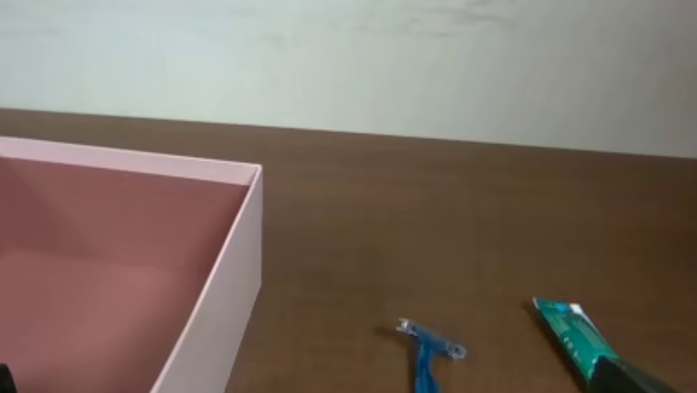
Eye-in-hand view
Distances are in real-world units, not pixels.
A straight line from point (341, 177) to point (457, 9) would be 20.4 centimetres long.
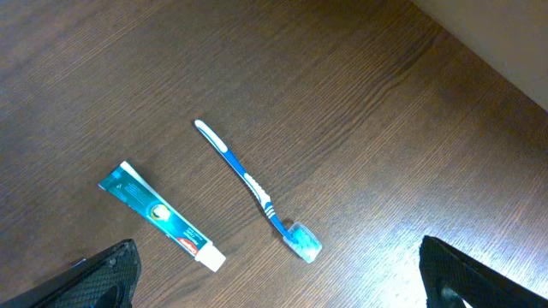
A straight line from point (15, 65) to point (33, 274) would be 23.2 centimetres long.
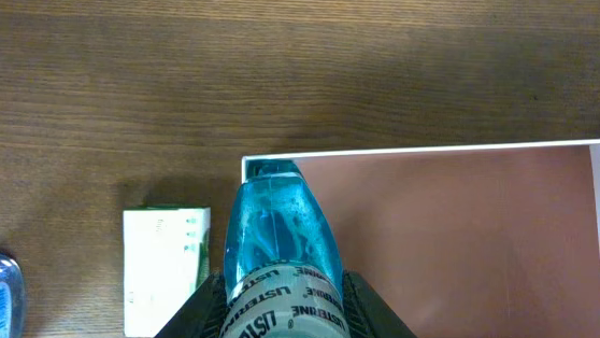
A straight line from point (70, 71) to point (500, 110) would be 33.5 centimetres long.
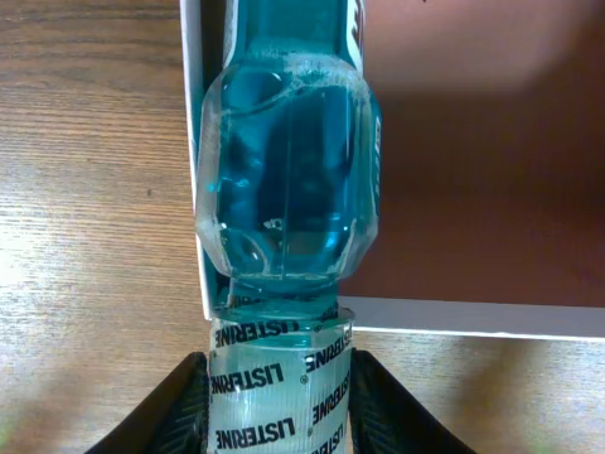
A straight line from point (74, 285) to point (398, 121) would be 18.8 centimetres long.
